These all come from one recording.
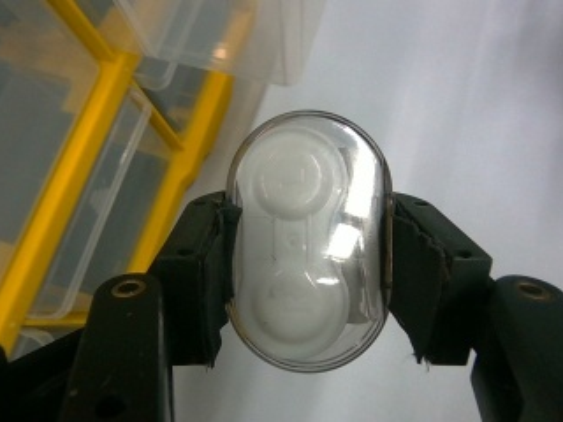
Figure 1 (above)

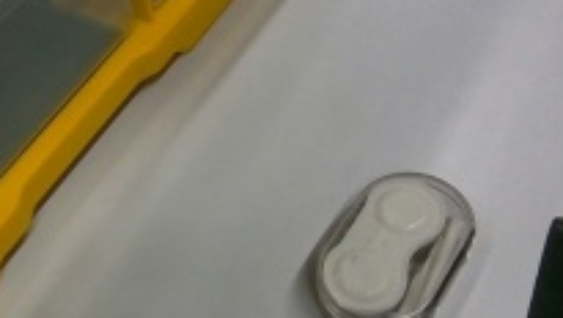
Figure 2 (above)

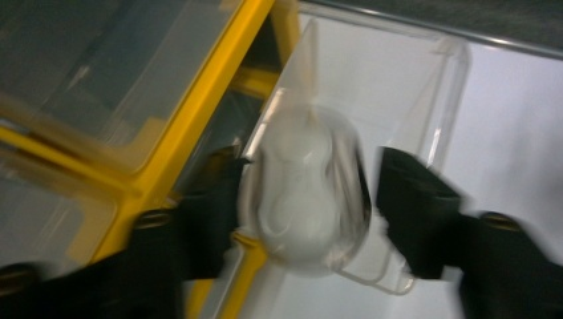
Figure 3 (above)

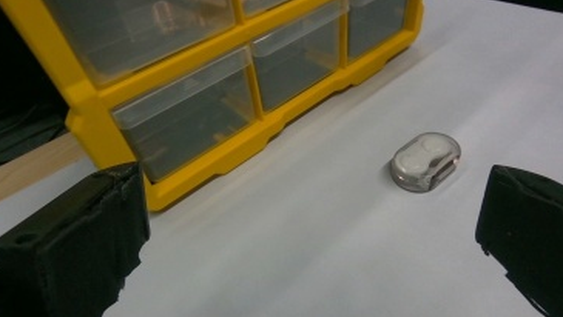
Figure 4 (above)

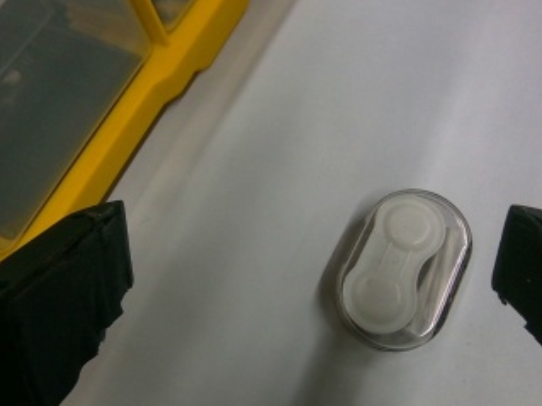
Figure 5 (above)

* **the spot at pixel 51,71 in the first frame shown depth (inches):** 5.8
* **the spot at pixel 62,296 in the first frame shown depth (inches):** 6.5
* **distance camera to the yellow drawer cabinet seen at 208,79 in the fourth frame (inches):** 10.1
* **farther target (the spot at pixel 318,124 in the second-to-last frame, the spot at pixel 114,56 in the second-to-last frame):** spot at pixel 318,124 in the second-to-last frame
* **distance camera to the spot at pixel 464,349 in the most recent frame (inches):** 5.5
